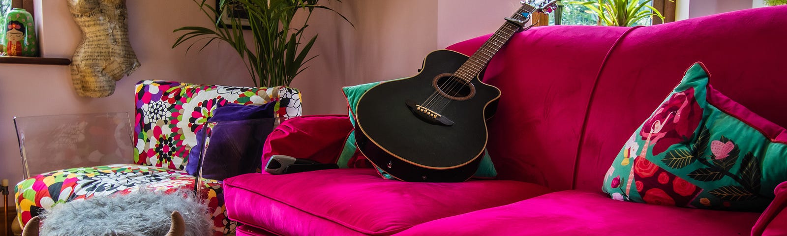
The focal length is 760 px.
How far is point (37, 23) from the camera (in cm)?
382.8
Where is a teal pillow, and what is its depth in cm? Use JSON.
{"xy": [356, 156], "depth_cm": 262.1}
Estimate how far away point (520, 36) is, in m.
2.603
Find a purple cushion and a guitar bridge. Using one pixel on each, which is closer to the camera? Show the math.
Purple cushion: at (233, 141), depth ≈ 260.8 cm
Guitar bridge: at (427, 114), depth ≈ 235.9 cm
Comparison: 235.9 < 260.8
Closer to the camera: guitar bridge
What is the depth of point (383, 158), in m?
2.262
